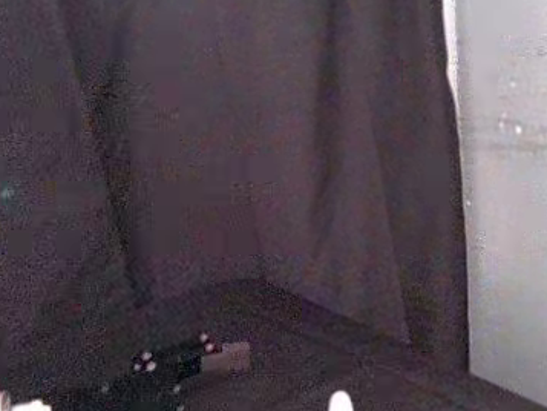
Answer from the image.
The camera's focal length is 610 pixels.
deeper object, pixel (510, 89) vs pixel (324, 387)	pixel (510, 89)
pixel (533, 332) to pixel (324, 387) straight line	0.424 meters
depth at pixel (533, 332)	0.849 meters
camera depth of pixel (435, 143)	0.851 meters
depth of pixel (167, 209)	0.833 meters
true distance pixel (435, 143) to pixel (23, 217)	0.554 meters
